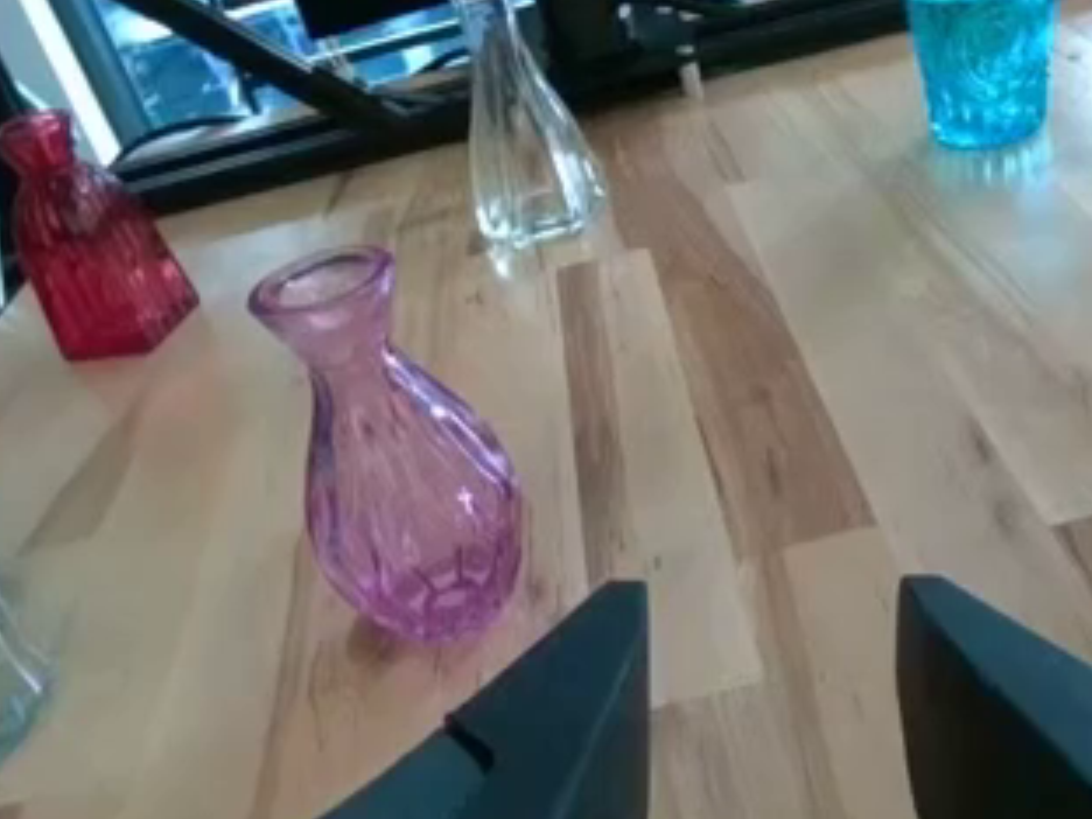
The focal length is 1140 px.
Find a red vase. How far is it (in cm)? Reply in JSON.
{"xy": [99, 260], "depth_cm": 53.8}
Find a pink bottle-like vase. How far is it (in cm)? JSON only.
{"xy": [411, 477], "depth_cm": 30.4}
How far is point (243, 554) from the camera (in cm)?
39.2
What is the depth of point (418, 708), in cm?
31.4
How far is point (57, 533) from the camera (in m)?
0.43
